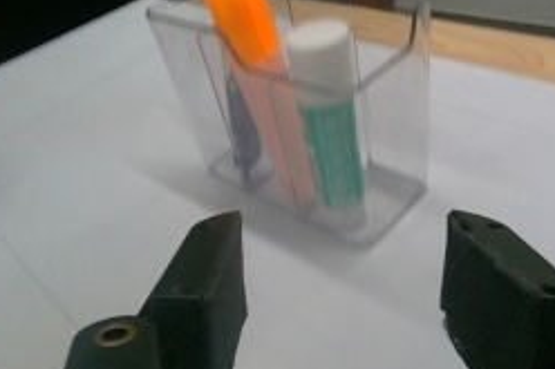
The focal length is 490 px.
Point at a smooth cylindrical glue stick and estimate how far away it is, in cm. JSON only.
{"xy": [321, 39], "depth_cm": 19.6}
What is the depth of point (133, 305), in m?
0.236
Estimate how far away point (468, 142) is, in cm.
28.1
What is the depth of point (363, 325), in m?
0.205
